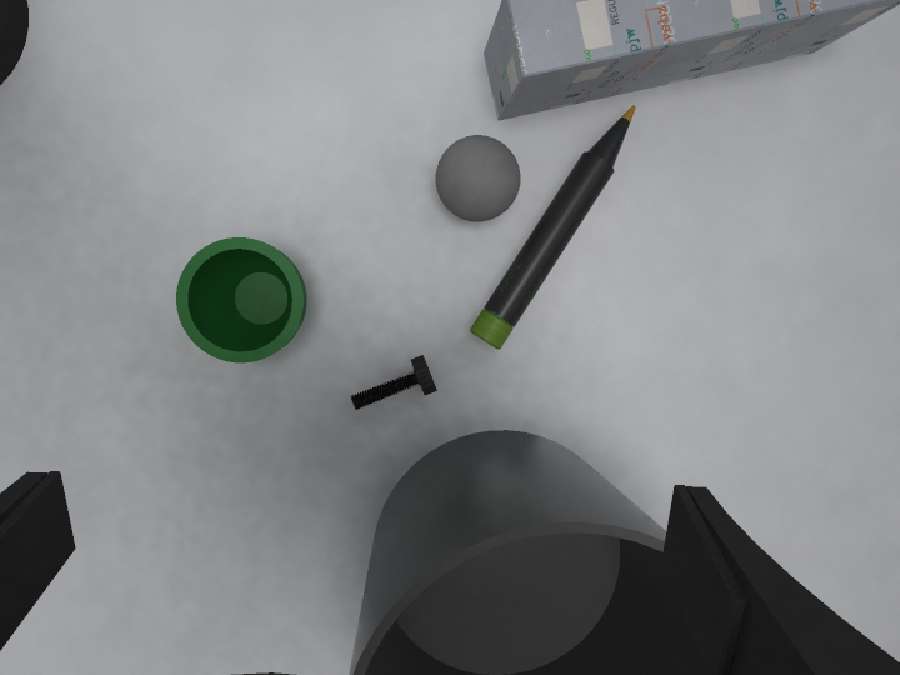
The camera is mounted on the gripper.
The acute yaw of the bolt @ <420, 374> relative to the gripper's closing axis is 23°.
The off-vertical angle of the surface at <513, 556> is 90°.
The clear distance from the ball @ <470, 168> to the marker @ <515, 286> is 1.8cm.
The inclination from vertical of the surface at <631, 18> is 90°.
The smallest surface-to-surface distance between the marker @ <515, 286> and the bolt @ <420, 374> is 2.6cm.
